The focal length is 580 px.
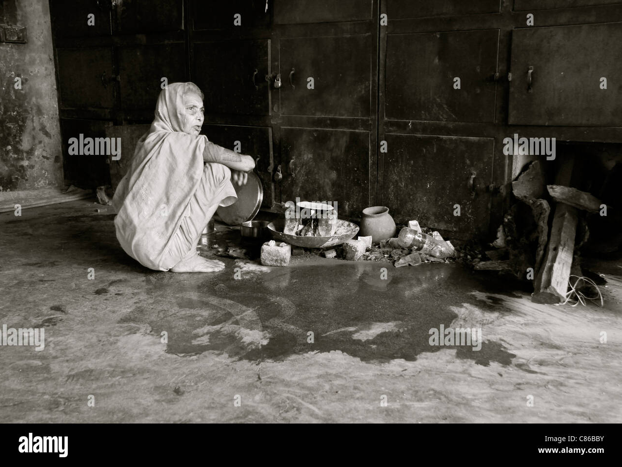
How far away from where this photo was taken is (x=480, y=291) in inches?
138

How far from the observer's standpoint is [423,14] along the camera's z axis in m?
4.17

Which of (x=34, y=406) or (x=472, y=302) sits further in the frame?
(x=472, y=302)

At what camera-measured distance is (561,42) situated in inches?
145

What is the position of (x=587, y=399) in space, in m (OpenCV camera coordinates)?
(1.09, 0.65, 2.29)

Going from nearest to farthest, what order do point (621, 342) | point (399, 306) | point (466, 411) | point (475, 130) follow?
point (466, 411) < point (621, 342) < point (399, 306) < point (475, 130)

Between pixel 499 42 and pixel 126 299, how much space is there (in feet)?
9.58

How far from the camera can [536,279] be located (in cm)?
342

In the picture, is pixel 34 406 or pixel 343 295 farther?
pixel 343 295

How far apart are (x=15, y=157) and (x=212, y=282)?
3.87 meters

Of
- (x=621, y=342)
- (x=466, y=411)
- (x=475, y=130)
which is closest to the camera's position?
(x=466, y=411)

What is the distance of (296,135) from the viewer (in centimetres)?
489

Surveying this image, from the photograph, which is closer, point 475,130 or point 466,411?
point 466,411

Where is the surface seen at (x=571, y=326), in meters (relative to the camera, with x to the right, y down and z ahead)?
(1.33, 0.47, 2.99)

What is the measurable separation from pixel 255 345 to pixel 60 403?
0.89 m

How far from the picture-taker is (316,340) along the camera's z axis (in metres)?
2.86

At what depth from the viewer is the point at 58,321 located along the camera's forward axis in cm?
311

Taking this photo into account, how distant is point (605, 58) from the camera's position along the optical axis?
141 inches

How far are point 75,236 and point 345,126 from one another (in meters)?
2.39

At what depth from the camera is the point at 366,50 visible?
14.6ft

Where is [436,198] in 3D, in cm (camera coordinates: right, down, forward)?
(95, -26, 437)

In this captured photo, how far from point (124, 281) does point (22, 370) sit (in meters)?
1.16

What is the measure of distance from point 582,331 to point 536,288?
1.44ft
